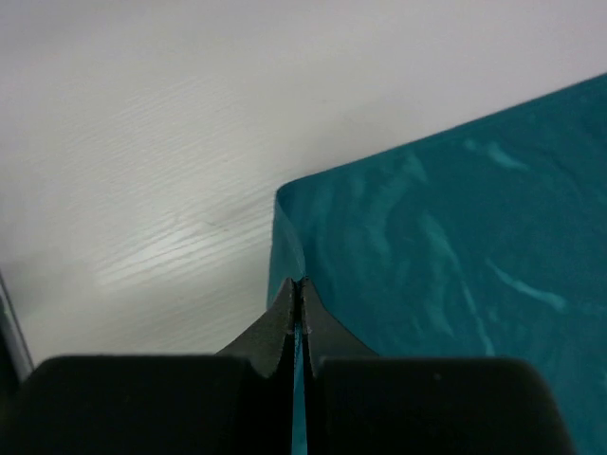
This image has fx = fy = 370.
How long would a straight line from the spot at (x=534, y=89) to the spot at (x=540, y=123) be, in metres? Approx. 0.027 m.
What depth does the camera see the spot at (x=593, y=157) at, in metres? Approx. 0.277 m.
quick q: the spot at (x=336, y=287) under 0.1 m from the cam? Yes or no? No.
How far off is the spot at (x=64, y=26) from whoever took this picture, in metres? Approx. 0.281 m.
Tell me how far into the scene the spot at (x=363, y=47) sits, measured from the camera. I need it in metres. Approx. 0.283 m.
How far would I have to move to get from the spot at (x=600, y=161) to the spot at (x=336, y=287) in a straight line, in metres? Approx. 0.222 m.
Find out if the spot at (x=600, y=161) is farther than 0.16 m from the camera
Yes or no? Yes.
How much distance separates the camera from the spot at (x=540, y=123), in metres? Approx. 0.279 m.
